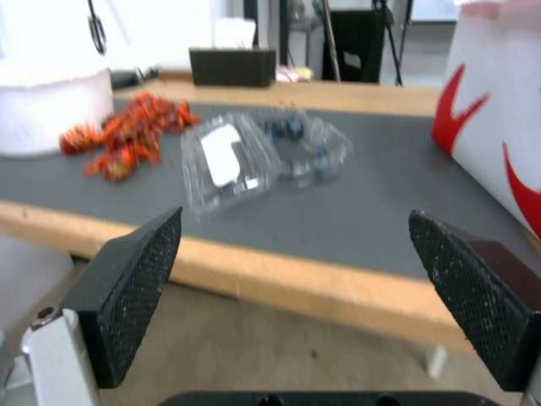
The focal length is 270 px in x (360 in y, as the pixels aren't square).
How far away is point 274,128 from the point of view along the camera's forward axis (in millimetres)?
478

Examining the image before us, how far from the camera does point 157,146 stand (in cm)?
42.5

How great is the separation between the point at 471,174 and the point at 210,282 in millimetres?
349

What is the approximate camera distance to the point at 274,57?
0.768 m

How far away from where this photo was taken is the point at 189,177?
1.181ft

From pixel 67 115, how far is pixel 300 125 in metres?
0.375

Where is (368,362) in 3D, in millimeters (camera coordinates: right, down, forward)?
(363, 449, 1033)

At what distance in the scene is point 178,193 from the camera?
344 millimetres

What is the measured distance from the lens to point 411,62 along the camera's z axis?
253.7cm

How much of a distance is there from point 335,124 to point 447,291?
454 millimetres

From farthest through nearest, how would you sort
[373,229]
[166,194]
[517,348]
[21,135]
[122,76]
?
[122,76] > [21,135] > [166,194] > [373,229] > [517,348]

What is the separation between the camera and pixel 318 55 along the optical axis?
2.346 meters

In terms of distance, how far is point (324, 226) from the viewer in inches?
11.32

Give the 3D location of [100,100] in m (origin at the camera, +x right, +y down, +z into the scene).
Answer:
(-0.306, -0.139, 0.482)

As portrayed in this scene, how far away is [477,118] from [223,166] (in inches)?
12.20

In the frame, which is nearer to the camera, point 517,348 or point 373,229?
point 517,348

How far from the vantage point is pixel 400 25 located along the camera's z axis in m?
2.179

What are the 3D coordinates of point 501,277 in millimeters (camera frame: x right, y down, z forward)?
(63, 15, 75)

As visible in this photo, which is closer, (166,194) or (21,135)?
(166,194)

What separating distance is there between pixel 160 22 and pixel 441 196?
853 mm

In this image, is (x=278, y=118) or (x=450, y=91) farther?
(x=278, y=118)

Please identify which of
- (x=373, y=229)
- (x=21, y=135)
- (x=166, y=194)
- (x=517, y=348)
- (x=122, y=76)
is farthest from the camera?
(x=122, y=76)

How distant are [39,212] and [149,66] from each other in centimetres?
71.6
